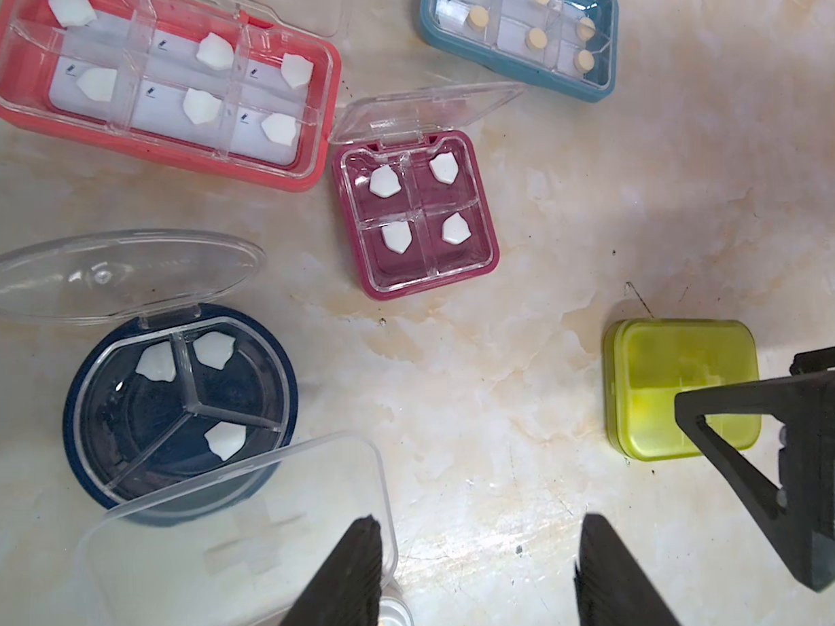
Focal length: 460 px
Q1. What would it take, sideways and vertically, for the arm to point at the white pillbox at pixel (232, 553)? [inches]
A1. Translate 3.7 inches to the left and 3.1 inches down.

Q2. How far should the hand move laterally to line up with the navy round pillbox at pixel (181, 406)? [inches]
A2. For the navy round pillbox at pixel (181, 406): 4.2 inches to the left.

Q3. How far forward is the white pillbox at pixel (232, 553), measured from the fingertips along where the gripper points? [inches]
A3. 2.2 inches.

Q4. How far should the end effector advance along its axis to be level with the navy round pillbox at pixel (181, 406)? [inches]
A4. 2.8 inches more.

